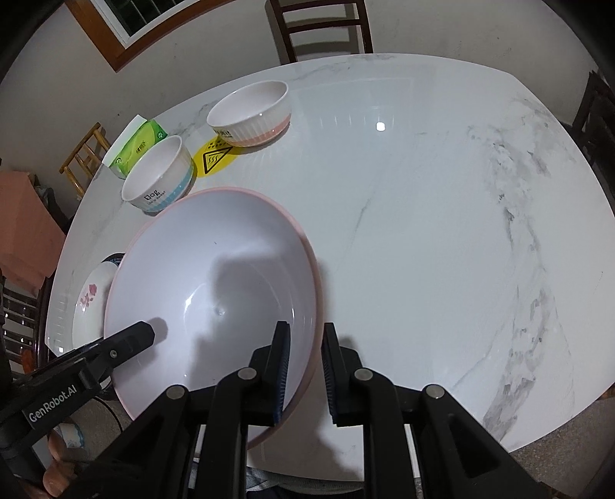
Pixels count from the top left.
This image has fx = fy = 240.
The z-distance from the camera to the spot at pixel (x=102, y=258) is 0.309 m.
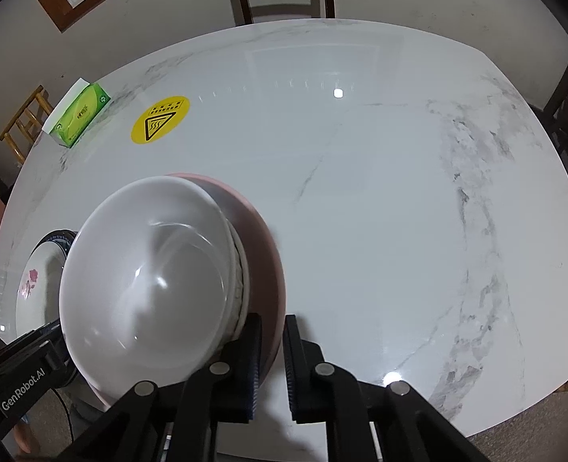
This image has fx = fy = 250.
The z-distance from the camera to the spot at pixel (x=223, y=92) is 0.294 m.
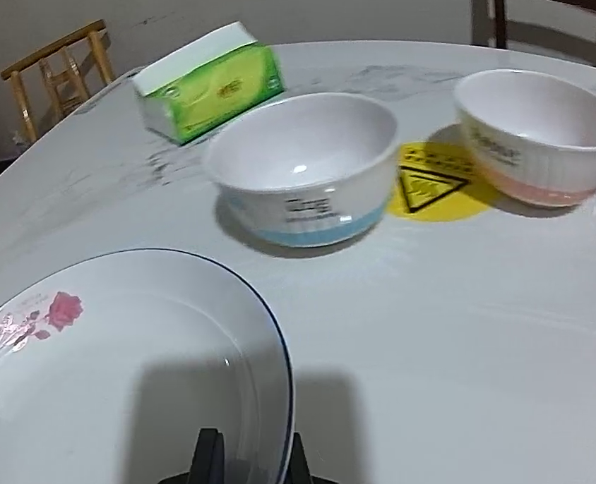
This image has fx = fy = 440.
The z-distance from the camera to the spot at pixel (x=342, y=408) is 0.182 m.
